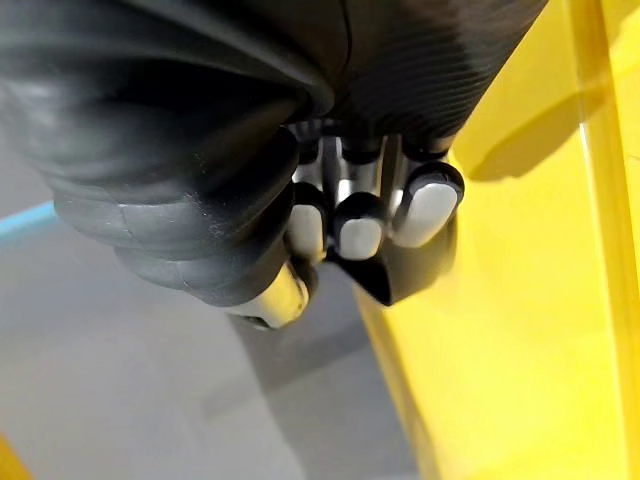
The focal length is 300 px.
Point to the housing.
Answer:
(405, 274)

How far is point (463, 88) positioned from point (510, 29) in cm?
1.4

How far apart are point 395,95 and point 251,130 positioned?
0.134 feet

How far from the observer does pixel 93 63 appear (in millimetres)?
33

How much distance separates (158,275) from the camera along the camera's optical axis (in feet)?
0.205

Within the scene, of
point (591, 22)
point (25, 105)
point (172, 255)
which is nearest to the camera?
point (25, 105)

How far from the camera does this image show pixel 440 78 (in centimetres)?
6.8

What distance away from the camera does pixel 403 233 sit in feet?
0.369

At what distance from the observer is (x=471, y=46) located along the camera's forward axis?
6.1 cm

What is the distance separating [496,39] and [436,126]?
0.081ft

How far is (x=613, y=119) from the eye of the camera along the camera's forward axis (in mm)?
99

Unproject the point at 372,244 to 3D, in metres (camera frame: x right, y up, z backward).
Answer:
(0.023, 0.003, -0.112)

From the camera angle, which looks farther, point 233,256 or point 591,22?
point 591,22

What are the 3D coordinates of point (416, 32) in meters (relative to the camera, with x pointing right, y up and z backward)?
(0.019, 0.041, -0.056)

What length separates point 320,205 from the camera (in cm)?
10.0

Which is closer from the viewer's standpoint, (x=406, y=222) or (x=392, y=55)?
(x=392, y=55)

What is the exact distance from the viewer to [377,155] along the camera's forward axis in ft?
0.324

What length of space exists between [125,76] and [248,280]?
0.043 meters
